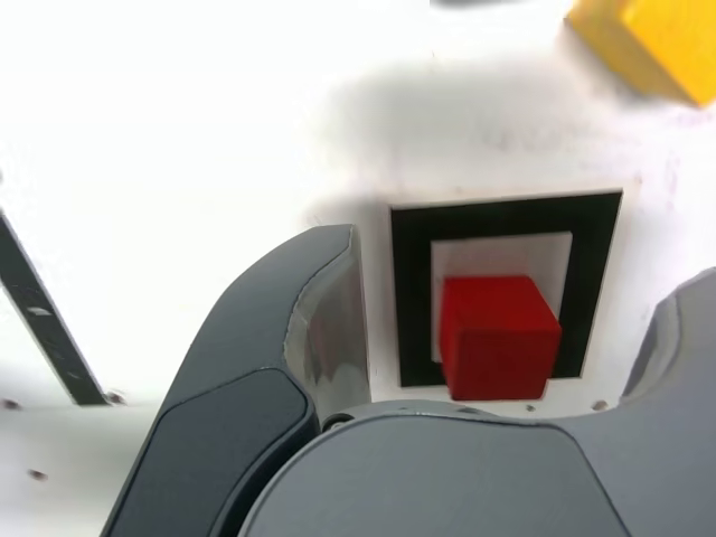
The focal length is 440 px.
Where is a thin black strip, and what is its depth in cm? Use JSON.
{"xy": [45, 323], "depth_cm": 22.3}
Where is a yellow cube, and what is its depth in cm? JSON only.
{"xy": [653, 40], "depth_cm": 11.8}
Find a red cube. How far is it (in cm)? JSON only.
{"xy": [498, 336], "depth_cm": 17.1}
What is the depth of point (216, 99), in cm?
16.6
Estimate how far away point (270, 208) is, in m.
0.188
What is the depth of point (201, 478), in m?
0.061
